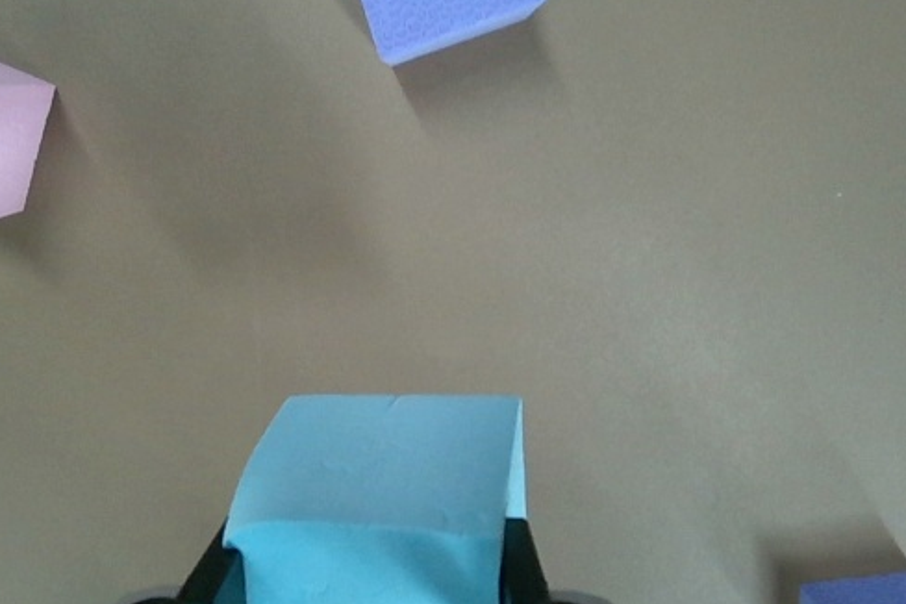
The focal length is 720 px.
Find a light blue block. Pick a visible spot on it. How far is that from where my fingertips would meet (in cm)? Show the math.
Where the fingertips would meet: pixel (375, 579), depth ~ 16.4 cm
Light blue block: pixel (371, 508), depth ~ 13.4 cm
Ahead = object depth - fingertip depth = 13.4 - 16.4 = -3.0 cm
Right of the fingertips ~ 0.1 cm
Down from the fingertips ~ -2.5 cm
Straight-line distance = sqrt(ahead**2 + right**2 + down**2) = sqrt((-3.0)**2 + 0.1**2 + (-2.5)**2) = 3.9 cm
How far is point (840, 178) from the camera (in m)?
0.31
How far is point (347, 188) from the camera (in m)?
0.32
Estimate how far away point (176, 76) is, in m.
0.31
